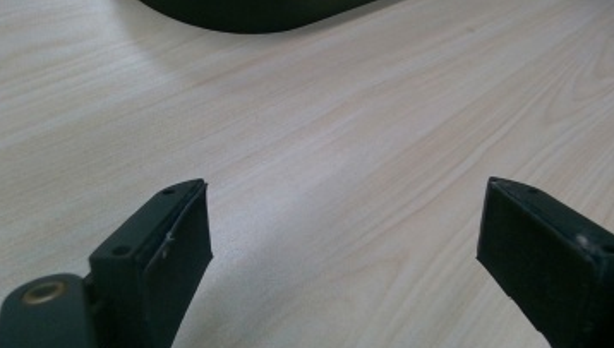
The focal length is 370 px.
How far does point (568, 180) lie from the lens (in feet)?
0.665

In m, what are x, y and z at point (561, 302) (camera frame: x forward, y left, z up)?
(0.070, -0.048, -0.024)

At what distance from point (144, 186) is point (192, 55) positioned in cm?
7.6

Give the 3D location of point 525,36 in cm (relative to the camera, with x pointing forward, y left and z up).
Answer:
(26.8, -15.8, 9.9)

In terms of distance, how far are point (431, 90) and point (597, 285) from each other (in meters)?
0.169

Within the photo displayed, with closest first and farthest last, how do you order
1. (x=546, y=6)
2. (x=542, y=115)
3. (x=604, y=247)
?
(x=604, y=247) < (x=542, y=115) < (x=546, y=6)

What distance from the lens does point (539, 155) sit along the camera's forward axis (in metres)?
0.208

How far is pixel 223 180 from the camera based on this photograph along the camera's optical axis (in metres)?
0.158

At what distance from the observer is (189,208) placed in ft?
0.276

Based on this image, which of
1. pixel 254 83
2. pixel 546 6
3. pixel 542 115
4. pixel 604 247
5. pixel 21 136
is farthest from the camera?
pixel 546 6

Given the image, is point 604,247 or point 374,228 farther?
point 374,228

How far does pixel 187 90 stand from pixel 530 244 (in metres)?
0.153

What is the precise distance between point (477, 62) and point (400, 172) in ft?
0.368

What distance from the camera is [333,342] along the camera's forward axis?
136mm

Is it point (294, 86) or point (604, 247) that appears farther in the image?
point (294, 86)

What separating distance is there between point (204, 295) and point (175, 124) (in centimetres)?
7.7

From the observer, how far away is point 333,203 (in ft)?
0.538

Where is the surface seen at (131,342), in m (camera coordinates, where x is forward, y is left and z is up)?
(0.066, 0.031, -0.030)

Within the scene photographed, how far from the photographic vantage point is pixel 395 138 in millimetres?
191

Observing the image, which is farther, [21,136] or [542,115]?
[542,115]

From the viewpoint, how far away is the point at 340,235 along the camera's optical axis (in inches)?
6.19

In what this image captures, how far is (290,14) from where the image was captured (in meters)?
0.204

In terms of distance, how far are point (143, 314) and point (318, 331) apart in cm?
8.6
